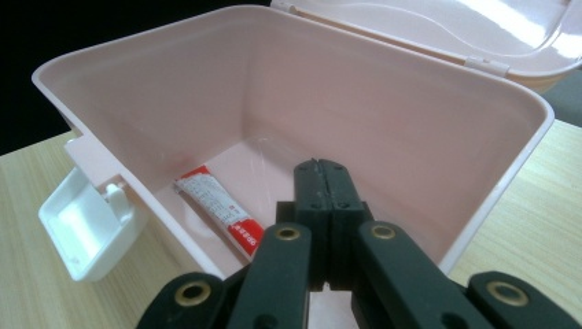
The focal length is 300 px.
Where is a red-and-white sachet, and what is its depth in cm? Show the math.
Location: (218, 206)
Edge pixels: (214, 219), (234, 198)
Span in the image = sqrt((234 - 214)**2 + (219 - 198)**2) = 29 px
Actual span ~ 2.2 cm
Distance from the camera = focal length * actual span / span in the image = 300 * 2.2 / 29 = 22.8 cm
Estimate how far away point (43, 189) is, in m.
0.270
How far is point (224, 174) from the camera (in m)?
0.278
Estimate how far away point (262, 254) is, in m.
0.063
